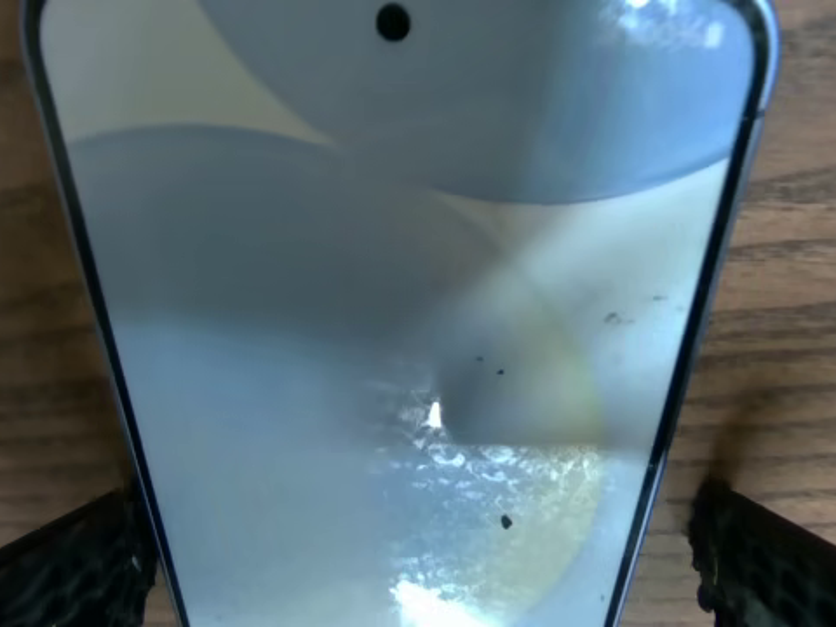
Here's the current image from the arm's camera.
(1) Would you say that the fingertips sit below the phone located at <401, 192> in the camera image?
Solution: Yes.
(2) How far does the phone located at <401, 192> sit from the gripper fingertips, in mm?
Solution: 58 mm.
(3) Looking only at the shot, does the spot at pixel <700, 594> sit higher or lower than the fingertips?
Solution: Lower.
